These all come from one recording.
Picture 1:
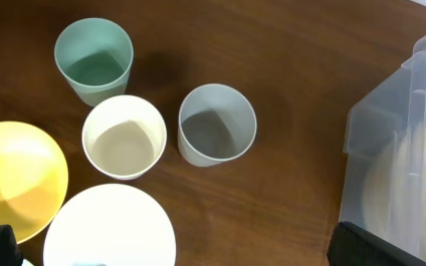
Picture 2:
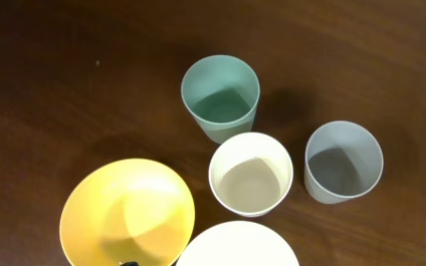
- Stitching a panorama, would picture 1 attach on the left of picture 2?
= no
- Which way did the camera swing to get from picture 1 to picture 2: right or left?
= left
